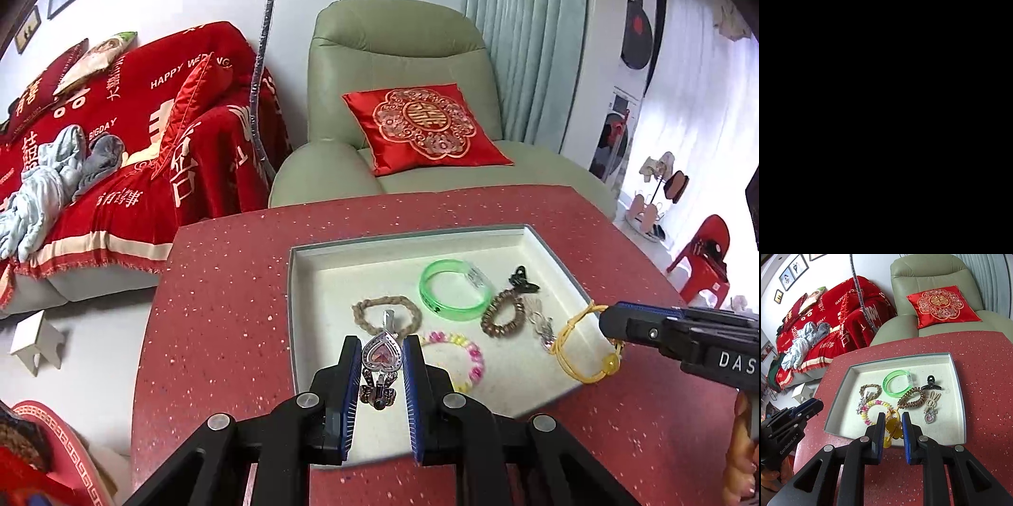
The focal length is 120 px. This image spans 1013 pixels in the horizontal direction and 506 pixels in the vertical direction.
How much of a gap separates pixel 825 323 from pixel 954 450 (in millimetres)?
1621

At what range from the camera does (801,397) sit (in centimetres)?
128.5

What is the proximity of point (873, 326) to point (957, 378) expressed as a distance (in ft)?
2.24

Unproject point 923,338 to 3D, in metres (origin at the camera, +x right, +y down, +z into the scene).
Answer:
(0.128, -0.149, 0.388)

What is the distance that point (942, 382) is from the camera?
25.0 cm

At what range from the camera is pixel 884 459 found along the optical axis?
18.9cm

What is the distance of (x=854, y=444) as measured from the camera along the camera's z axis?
67 millimetres

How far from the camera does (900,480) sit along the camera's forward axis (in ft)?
0.50

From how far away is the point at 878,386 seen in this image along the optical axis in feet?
0.98

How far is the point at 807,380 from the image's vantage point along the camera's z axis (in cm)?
134.9

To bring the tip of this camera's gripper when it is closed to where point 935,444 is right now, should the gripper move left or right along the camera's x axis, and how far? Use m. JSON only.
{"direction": "right", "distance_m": 0.024}

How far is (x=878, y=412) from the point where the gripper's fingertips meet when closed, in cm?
13.7

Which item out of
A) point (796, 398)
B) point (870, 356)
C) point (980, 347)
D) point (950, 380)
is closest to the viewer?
point (950, 380)

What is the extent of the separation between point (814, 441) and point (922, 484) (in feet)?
1.00

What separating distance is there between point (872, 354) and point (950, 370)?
27.7cm

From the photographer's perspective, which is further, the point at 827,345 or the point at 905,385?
the point at 827,345

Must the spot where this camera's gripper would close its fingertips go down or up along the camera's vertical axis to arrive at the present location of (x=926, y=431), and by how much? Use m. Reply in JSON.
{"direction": "down", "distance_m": 0.052}

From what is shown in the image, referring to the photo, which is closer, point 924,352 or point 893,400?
point 893,400

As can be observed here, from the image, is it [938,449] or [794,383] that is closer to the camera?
[938,449]

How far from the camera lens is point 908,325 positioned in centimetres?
67.6

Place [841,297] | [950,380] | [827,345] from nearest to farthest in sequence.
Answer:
[950,380], [827,345], [841,297]

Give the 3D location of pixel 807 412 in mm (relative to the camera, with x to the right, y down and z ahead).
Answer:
(-124, 47, 149)

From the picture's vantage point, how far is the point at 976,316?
49.8 centimetres

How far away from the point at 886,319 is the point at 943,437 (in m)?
1.18

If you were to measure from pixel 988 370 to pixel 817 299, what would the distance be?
1.79 meters

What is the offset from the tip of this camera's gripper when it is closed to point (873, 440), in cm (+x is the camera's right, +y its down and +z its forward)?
(-1.6, -0.3, -5.4)

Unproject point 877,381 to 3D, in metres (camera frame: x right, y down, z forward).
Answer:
(-0.025, 0.005, 0.320)
